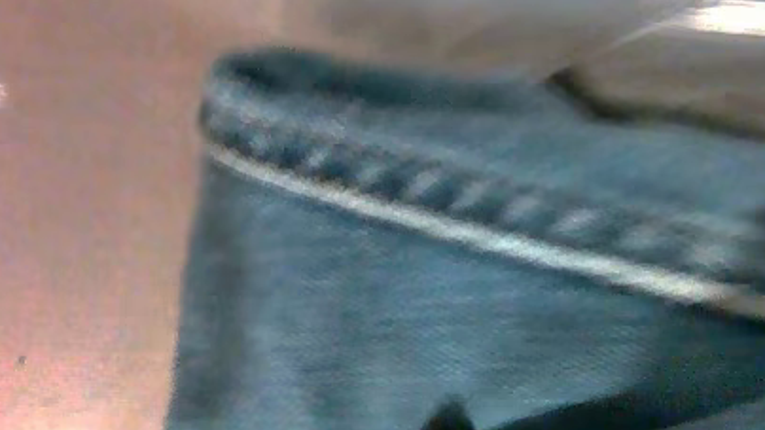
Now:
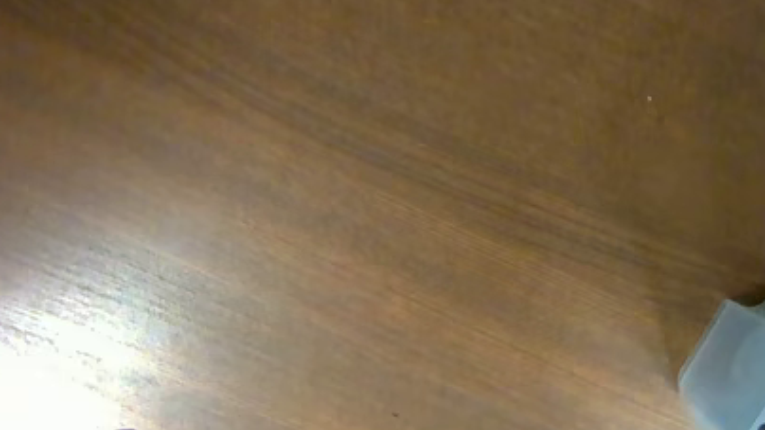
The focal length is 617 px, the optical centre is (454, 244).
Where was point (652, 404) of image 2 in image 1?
out of view
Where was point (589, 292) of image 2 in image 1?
out of view
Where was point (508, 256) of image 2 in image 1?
out of view
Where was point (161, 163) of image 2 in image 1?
out of view
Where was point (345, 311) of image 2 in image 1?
out of view
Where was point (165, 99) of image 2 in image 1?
out of view
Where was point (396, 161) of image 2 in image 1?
out of view
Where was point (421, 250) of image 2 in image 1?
out of view
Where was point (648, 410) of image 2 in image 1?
out of view
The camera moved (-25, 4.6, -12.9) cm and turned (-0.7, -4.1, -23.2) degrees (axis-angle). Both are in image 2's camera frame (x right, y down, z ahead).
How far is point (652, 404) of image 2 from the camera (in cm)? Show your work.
In image 1: out of view, so can't triangulate
Depth by eye: about 37.3 cm
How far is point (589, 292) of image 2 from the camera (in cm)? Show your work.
In image 1: out of view, so can't triangulate
Depth by eye: about 36.5 cm
